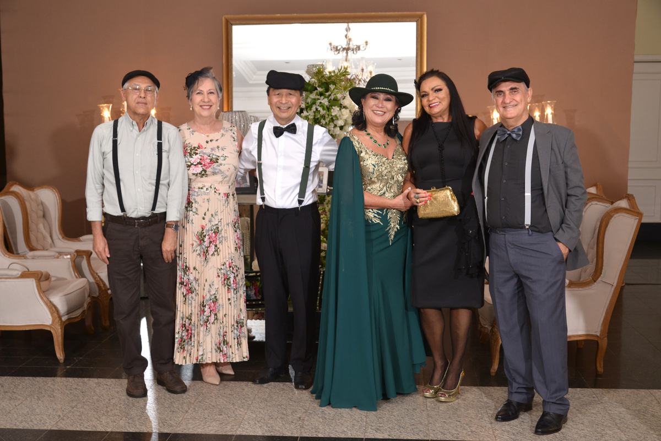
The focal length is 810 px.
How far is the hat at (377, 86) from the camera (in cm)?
403.3
